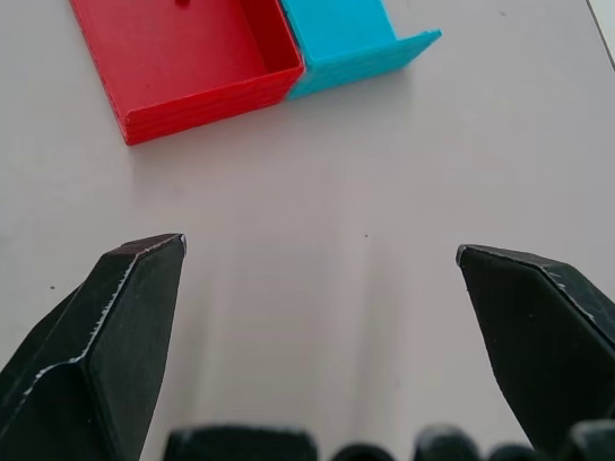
Q: Estimate the distance that separates the surface at (607, 359) and the surface at (391, 1).
1: 0.22 m 2: 0.33 m
A: 1
Q: 0.1 m: is the surface at (59, 6) farther than that from the camera?
1: Yes 2: No
A: 1
Q: What depth would a depth sensor at the camera report for the surface at (93, 321)?
1: 0.13 m 2: 0.03 m 3: 0.06 m
A: 3
